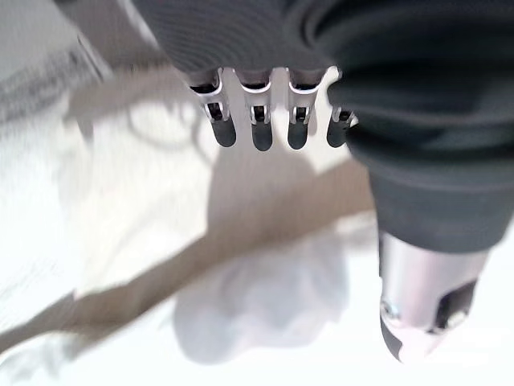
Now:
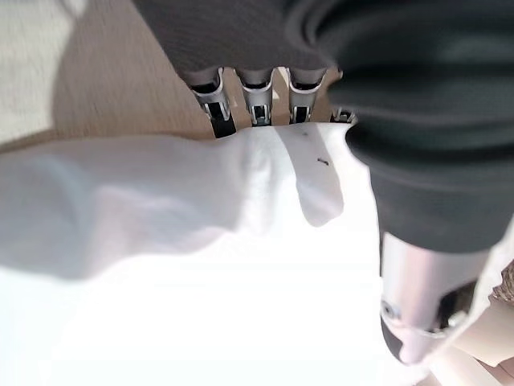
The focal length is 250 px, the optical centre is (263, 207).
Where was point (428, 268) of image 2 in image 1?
on the gripper
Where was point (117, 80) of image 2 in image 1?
[238, 218]
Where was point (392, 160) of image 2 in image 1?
on the gripper
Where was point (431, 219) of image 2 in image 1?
on the gripper
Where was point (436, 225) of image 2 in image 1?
on the gripper
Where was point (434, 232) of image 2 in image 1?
on the gripper
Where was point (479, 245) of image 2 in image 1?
on the gripper
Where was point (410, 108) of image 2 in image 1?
on the gripper
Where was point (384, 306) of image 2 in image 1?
on the gripper
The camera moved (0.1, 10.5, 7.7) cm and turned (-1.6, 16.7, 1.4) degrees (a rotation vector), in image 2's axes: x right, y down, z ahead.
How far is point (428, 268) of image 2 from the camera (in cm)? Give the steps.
In image 1: it moves with the camera, so can't triangulate
Depth by eye ≈ 6.8 cm
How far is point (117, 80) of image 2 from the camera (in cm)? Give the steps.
In image 1: (238, 218)
Lens distortion: small
Corrected for the turn = (238, 218) rotated by (1.6, -16.7, -1.4) degrees = (160, 213)
Parallax in y = 213 − 80 = 133 px
Pixels from centre = 213 − 207 = 6 px
Depth = (focal length × move down − pixels from centre × move ahead) ÷ parallax = (250 × 10.5 − 6 × 7.7) ÷ 133 = (2625 − 46.2) ÷ 133 = 2578.8 ÷ 133 = 19.4 cm
